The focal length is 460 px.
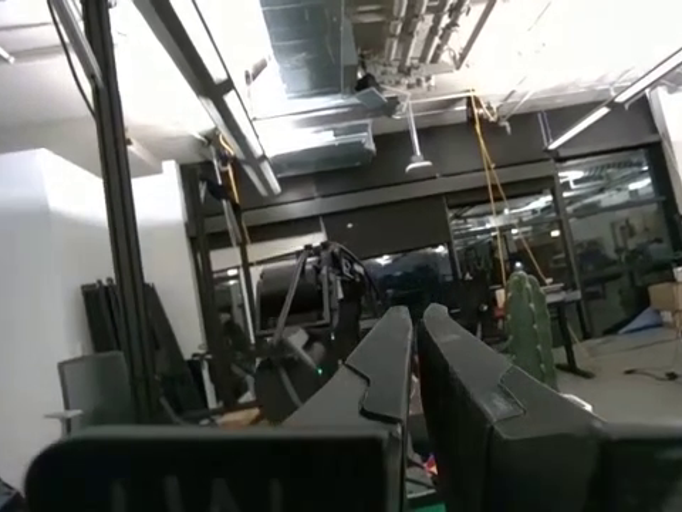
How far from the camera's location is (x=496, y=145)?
5.224m

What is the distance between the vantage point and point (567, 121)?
5.165 m

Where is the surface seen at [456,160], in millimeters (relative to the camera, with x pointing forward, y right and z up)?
(5249, 1339, 1105)

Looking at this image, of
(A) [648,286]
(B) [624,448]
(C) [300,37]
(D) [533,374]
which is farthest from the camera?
(A) [648,286]

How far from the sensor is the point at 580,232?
5.046m

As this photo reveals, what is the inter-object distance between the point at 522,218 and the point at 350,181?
6.570 ft

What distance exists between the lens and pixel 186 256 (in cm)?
449.3

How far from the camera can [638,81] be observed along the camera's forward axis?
443.6cm

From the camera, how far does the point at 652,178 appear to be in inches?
197.72

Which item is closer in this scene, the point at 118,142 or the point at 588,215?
the point at 118,142

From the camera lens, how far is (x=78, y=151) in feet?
12.333

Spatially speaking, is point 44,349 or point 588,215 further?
point 588,215

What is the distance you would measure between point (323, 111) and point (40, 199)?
2.255 meters

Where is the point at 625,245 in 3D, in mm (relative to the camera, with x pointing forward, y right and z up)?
(4986, 3230, 120)

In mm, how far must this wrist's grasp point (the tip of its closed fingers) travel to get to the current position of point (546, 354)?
645

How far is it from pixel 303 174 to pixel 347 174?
0.506m

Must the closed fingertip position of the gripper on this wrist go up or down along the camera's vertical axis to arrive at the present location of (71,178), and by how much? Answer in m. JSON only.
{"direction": "up", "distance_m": 0.630}

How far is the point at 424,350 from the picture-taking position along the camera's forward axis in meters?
0.090

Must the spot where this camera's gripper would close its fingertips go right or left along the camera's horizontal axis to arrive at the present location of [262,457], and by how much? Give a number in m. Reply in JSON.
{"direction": "left", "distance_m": 0.025}

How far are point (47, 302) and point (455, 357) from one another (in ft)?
13.301

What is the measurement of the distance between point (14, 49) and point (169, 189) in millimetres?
1731

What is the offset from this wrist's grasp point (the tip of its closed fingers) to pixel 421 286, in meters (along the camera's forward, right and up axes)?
(4.975, 0.874, -0.319)

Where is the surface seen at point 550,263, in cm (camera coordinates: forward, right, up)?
(504.0, 236.2, -8.8)

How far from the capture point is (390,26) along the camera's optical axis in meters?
3.321

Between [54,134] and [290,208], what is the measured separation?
234.0cm

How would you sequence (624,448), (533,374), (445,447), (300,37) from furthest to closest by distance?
(300,37) > (533,374) > (445,447) > (624,448)

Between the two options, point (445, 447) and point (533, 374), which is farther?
point (533, 374)
